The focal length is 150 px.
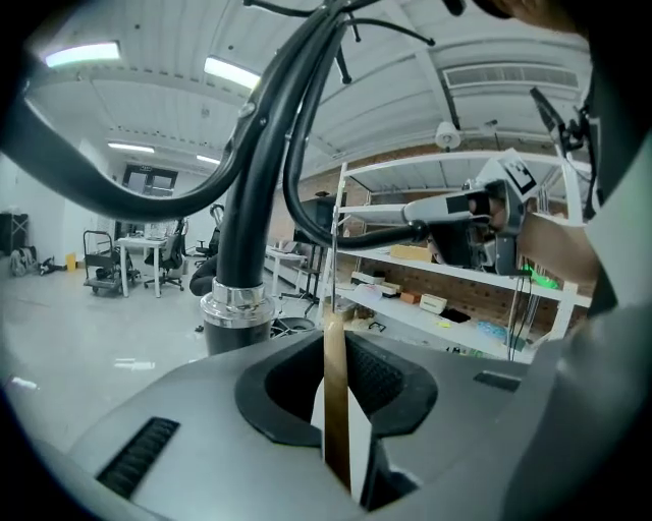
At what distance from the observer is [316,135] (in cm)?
227.6

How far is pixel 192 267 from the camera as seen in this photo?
314.8 cm

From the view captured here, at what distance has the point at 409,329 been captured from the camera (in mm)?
1418

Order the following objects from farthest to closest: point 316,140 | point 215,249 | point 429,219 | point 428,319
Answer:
point 215,249
point 316,140
point 428,319
point 429,219

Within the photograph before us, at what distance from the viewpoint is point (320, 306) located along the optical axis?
172.5 cm

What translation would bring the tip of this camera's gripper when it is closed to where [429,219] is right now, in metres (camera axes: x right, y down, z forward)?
(0.109, -0.099, 0.047)

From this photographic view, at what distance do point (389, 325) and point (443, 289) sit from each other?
70.5 cm

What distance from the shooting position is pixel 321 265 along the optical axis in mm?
2543

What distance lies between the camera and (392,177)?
1.447m

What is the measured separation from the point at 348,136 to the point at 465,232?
2.860 metres

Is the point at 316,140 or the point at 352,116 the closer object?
the point at 352,116

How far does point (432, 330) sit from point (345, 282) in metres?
1.508

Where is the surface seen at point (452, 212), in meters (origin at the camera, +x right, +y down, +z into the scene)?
(0.138, -0.051, 0.139)

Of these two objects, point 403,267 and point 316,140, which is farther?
point 316,140

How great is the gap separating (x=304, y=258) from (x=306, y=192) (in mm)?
1586

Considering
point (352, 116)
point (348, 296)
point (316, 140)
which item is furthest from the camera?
point (316, 140)

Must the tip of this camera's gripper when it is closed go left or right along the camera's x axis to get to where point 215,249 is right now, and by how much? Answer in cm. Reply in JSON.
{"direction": "left", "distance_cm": 305.5}

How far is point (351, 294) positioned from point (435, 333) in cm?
78.8

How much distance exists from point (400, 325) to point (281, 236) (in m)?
3.344

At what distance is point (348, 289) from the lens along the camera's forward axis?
1532mm

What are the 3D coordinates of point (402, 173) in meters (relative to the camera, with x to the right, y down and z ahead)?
(0.730, -0.834, 1.305)

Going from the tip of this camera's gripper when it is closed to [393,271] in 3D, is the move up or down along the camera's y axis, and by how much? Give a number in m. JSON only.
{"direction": "down", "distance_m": 0.106}

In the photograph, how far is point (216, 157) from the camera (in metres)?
2.760

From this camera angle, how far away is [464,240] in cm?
17.1

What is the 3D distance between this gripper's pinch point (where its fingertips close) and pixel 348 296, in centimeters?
139.1

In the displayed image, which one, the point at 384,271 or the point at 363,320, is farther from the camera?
the point at 384,271

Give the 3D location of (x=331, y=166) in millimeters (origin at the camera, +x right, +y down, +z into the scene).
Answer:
(62, -1770, 2684)
